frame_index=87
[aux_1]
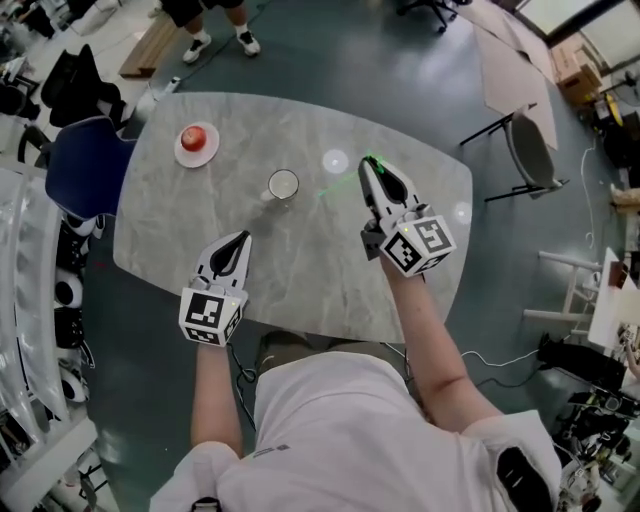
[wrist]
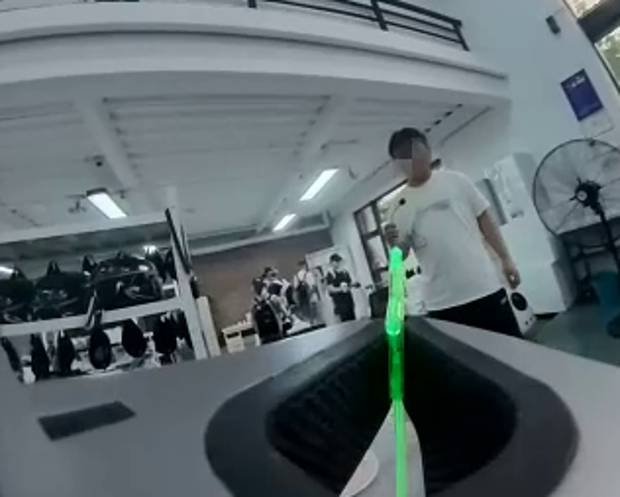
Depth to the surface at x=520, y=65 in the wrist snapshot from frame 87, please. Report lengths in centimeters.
Roughly 222cm.
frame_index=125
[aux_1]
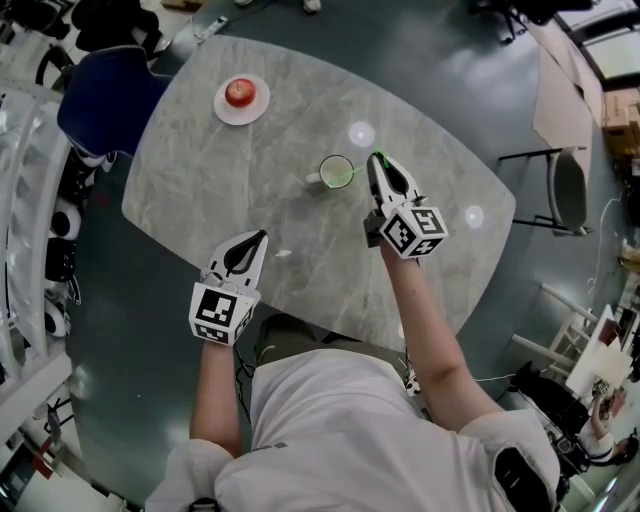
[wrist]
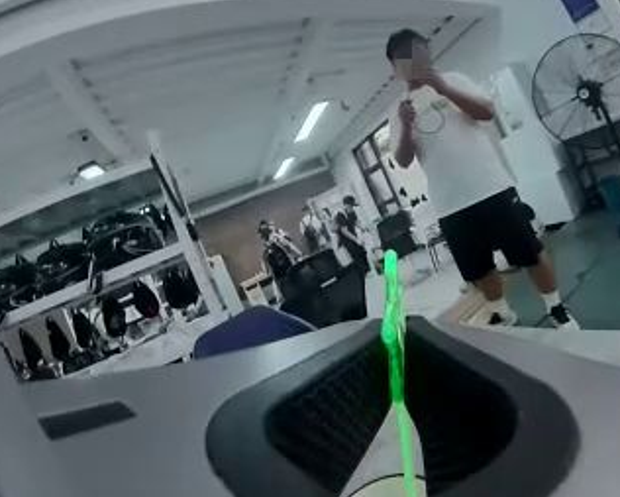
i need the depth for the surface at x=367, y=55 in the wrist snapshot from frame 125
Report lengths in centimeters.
Roughly 297cm.
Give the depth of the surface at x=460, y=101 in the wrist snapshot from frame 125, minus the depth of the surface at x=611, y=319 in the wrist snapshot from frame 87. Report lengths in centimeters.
-55cm.
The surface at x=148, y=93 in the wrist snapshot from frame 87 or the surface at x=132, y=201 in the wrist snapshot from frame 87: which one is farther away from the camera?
The surface at x=132, y=201 in the wrist snapshot from frame 87.
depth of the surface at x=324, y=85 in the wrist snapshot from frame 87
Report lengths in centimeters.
Roughly 191cm.
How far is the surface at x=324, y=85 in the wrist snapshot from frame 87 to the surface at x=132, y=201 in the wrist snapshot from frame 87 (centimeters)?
Roughly 293cm.
